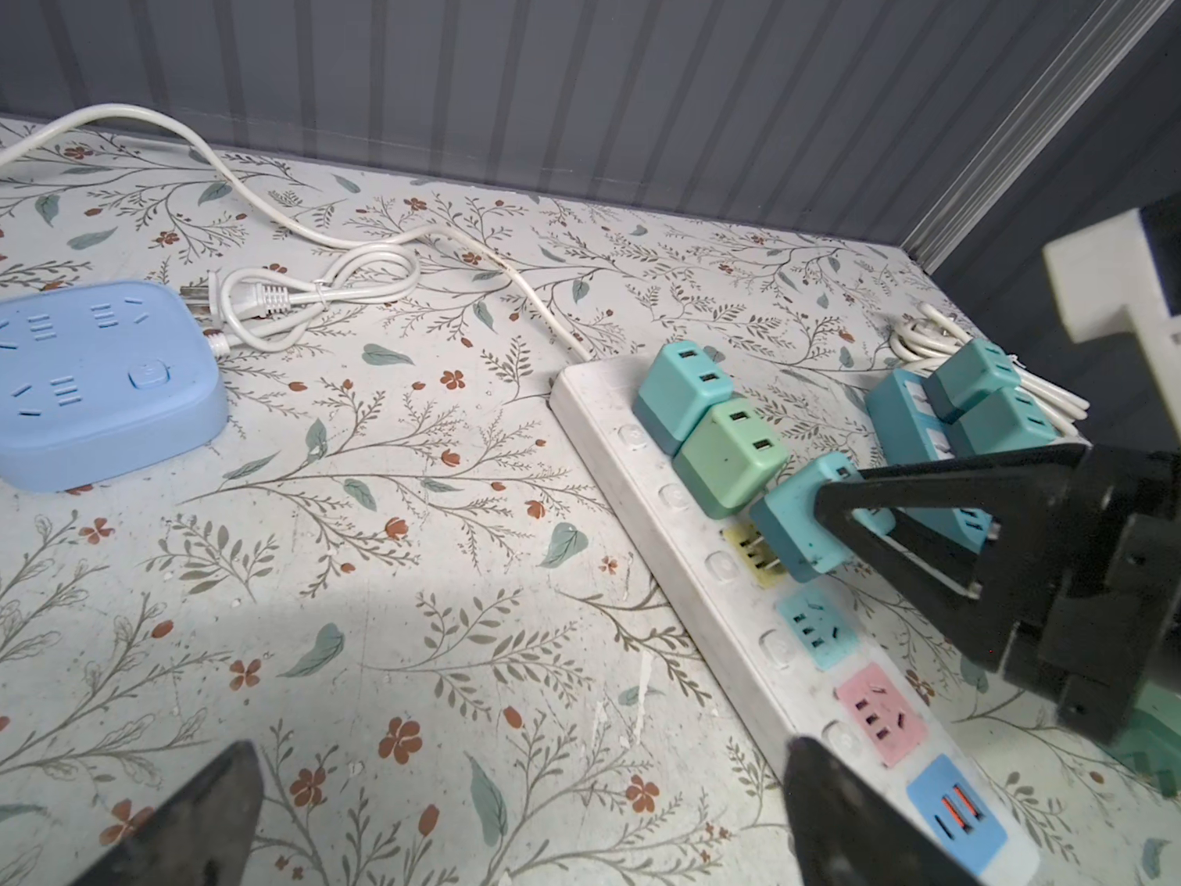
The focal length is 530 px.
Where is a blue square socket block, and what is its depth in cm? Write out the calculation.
Position in the image: (685, 385)
Edge pixels: (650, 369), (701, 417)
Span in pixels = sqrt((701 - 650)^2 + (417 - 369)^2) = 70 px
Actual span: about 3.8 cm
Distance from the camera = focal length * actual span / span in pixels = 530 * 3.8 / 70 = 28.8 cm
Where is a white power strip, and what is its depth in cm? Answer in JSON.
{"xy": [726, 597], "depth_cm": 25.8}
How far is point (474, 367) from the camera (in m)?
0.35
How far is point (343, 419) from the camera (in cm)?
30.1
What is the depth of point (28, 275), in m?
0.30
